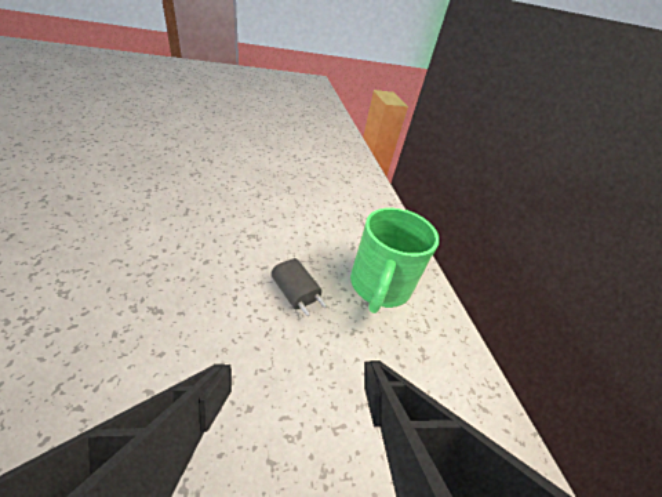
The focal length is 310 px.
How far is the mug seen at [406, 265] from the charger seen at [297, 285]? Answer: 104 mm
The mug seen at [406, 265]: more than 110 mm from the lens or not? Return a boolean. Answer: true
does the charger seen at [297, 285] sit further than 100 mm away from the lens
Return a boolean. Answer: true
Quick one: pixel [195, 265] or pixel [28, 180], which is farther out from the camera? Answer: pixel [28, 180]
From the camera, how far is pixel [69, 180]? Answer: 394 mm
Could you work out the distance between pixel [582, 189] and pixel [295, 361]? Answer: 574 mm
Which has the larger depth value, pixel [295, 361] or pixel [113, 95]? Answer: pixel [113, 95]
